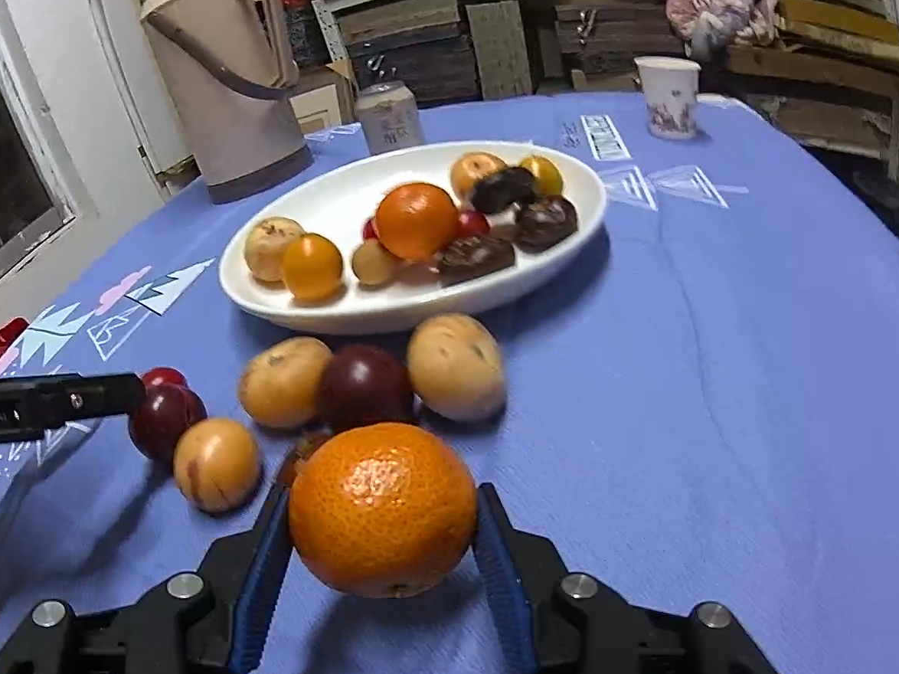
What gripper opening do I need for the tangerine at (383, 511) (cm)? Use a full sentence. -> For the tangerine at (383, 511), the width is 4.5cm.
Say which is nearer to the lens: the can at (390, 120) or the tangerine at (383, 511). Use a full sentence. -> Looking at the can at (390, 120) and the tangerine at (383, 511), the camera sits closer to the tangerine.
